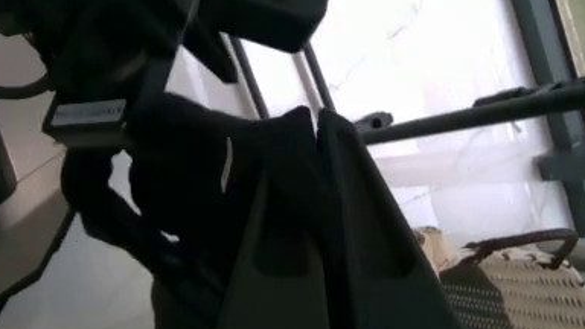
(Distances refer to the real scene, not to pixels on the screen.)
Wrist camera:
**Question:** Work out how far point (x=409, y=156) is from point (x=540, y=51).
**Answer:** 18.7 in.

**Question:** Work out how far point (x=477, y=227) is from point (x=466, y=218).
**Answer:** 1.6 in.

**Question:** Work out how far point (x=425, y=214) is from point (x=215, y=93).
**Answer:** 22.3 in.

**Question:** Depth reading at point (x=540, y=51)?
**Answer:** 50.7 in.

**Question:** depth of point (x=215, y=93)
**Answer:** 39.1 in.

**Question:** depth of point (x=466, y=218)
**Answer:** 48.8 in.

**Question:** What's the camera depth reading for point (x=425, y=214)?
**Answer:** 46.5 in.

**Question:** What distance is point (x=477, y=227) from the camera at?
**Answer:** 49.3 in.

